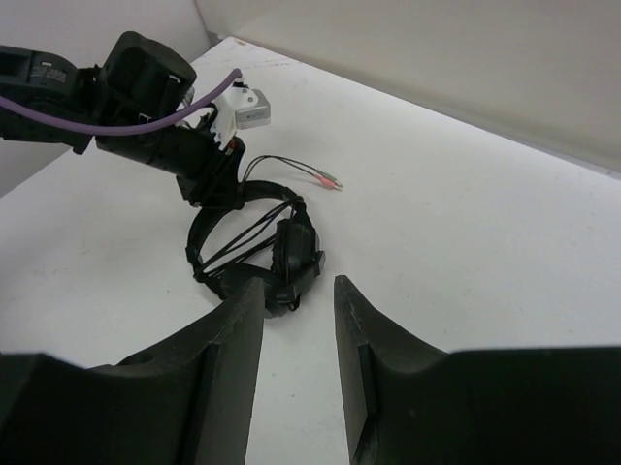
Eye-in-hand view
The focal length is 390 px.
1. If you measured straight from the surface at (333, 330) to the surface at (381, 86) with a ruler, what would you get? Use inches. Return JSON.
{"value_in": 18.1}
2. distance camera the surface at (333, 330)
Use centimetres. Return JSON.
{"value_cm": 44.5}
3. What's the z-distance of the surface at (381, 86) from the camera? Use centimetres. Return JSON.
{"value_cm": 68.7}
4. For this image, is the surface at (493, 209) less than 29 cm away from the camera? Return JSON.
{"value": false}
